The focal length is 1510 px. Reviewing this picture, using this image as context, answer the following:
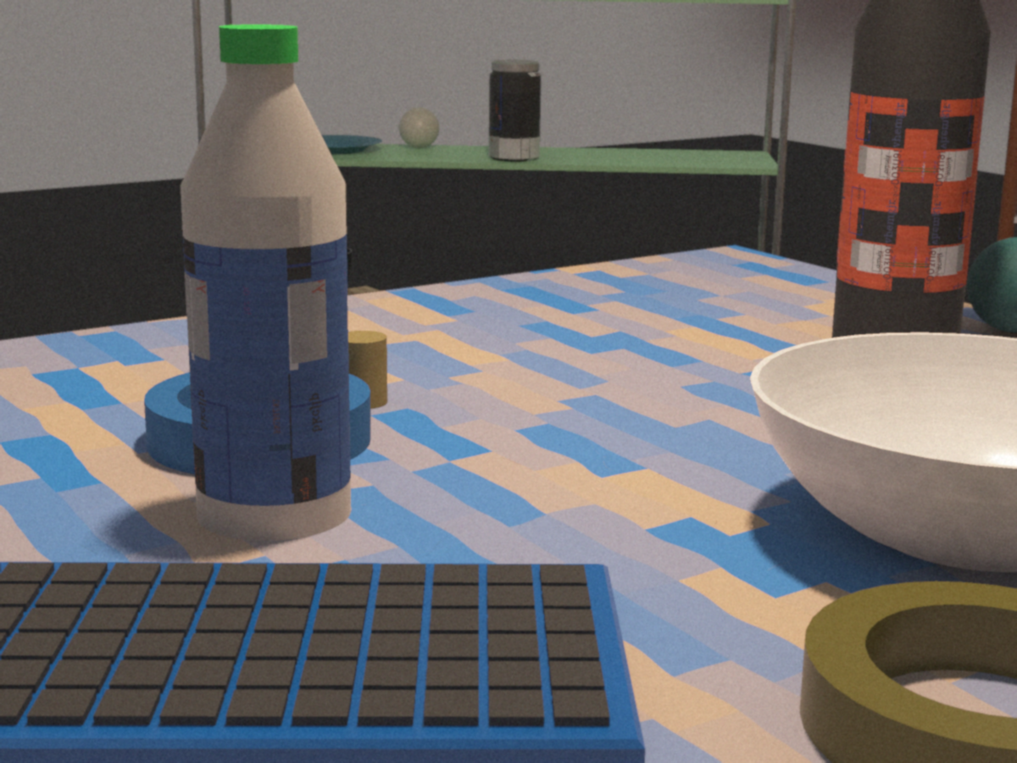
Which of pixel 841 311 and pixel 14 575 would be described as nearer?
pixel 14 575

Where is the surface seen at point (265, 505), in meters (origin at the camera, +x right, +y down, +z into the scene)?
(-0.097, 0.049, 0.600)

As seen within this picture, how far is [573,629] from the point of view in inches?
19.36

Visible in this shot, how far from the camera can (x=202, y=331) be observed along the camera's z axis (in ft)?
1.934

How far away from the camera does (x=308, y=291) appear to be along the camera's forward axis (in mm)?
583

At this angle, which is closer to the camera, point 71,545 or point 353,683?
point 353,683

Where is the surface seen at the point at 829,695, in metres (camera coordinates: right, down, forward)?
(0.095, 0.093, 0.444)

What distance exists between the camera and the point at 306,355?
58.9cm

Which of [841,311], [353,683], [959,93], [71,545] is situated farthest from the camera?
[841,311]

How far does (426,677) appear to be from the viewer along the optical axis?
45.8cm

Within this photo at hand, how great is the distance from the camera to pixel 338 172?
1.953ft

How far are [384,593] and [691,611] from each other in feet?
0.371

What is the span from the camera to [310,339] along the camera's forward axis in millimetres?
589

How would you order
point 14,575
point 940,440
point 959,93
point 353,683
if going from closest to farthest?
point 353,683 → point 14,575 → point 940,440 → point 959,93

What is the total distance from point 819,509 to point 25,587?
12.87 inches

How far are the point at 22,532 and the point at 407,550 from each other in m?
0.157

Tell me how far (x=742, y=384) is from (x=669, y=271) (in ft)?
0.962

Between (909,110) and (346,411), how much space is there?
1.328 feet

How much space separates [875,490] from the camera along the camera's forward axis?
550mm

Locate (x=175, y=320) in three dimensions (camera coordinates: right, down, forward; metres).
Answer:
(-0.210, -0.038, 0.949)

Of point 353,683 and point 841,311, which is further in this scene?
point 841,311

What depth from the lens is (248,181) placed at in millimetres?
567

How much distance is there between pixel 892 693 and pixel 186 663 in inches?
8.38
